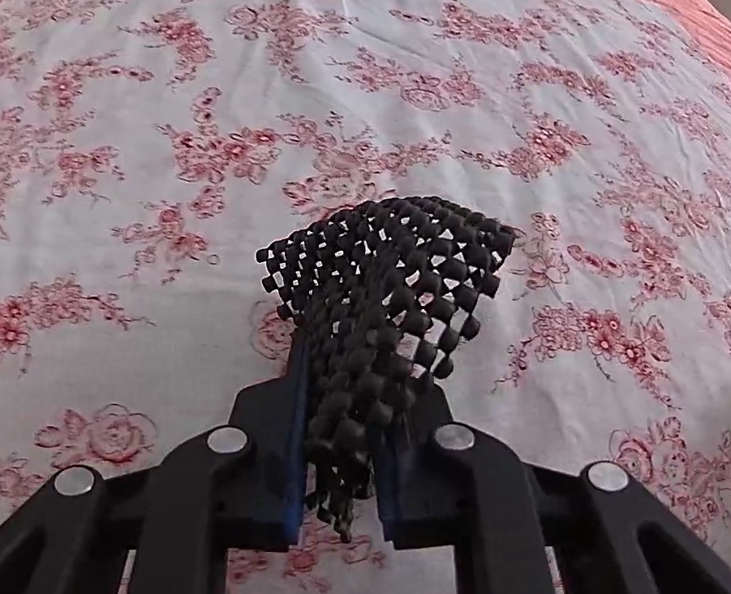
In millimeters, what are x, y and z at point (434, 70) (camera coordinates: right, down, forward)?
(35, -108, 223)

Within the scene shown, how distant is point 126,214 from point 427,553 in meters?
0.143

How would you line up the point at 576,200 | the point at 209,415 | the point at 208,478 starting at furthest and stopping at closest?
the point at 576,200
the point at 209,415
the point at 208,478

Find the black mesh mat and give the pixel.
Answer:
(391,282)

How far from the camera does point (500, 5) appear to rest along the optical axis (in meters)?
0.274

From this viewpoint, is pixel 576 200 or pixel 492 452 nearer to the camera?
pixel 492 452

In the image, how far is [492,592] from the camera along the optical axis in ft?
0.163

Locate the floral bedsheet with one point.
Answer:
[100,113]

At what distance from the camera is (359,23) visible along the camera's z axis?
0.778 ft

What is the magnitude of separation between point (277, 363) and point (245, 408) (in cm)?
5.5

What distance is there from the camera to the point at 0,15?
214 millimetres

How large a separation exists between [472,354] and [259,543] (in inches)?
3.91

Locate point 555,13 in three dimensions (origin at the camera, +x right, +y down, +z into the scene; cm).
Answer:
(13.2, -18.6, 28.1)

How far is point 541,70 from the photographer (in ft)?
0.781

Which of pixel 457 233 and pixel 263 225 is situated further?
pixel 263 225

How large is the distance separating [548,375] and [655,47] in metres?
0.289

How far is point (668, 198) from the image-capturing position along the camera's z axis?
20.2 centimetres

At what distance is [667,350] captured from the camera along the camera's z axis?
161 mm

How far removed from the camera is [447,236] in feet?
0.338
